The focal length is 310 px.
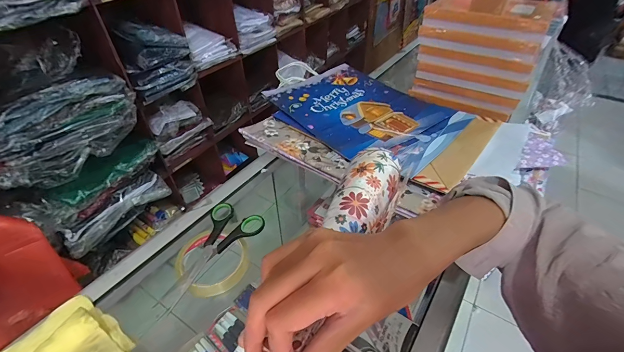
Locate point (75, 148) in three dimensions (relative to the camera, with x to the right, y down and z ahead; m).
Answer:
(-0.676, -0.080, 0.874)

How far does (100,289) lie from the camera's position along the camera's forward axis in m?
0.38

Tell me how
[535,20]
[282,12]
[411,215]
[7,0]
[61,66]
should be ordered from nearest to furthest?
[411,215] < [535,20] < [7,0] < [61,66] < [282,12]

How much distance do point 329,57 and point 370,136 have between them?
58.43 inches

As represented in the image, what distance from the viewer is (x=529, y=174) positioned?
508 mm

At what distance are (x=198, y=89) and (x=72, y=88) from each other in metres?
0.44

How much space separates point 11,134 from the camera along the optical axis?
2.465ft

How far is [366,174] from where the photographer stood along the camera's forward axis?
0.30 meters

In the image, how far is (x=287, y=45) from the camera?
1.63 m

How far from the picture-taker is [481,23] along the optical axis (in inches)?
24.67

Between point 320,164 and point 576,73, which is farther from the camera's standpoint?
point 576,73

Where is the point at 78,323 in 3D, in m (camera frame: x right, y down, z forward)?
(-0.236, 0.149, 0.308)

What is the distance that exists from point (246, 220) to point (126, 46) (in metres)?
0.87

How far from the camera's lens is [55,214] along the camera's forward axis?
0.92 meters

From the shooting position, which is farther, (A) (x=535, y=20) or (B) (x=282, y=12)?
(B) (x=282, y=12)

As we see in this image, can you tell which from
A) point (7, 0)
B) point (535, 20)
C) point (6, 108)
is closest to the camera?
point (535, 20)

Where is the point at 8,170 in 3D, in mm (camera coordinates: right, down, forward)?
(-774, -15, 779)

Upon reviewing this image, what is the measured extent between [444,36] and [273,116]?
41.0 centimetres

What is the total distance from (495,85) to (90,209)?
3.884 ft

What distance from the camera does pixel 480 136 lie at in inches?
23.22

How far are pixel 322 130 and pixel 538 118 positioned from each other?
100.9cm

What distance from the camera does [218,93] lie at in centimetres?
145.2

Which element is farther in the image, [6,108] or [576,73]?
[576,73]
